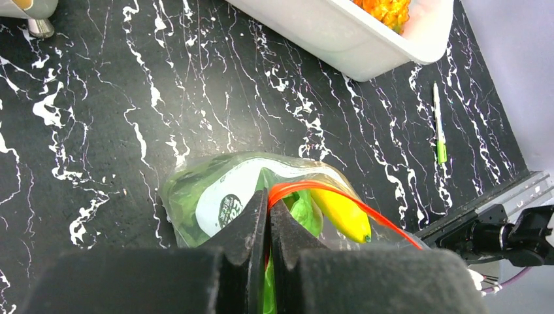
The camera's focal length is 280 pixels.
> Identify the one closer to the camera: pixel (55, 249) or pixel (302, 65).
Going with pixel (55, 249).
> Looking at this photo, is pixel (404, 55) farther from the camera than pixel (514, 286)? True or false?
false
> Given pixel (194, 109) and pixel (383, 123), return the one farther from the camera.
Farther: pixel (383, 123)
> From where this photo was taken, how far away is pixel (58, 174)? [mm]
Pixel (58, 174) sits about 333 millimeters away.
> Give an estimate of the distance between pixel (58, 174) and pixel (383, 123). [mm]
That's roughly 500 millimeters.
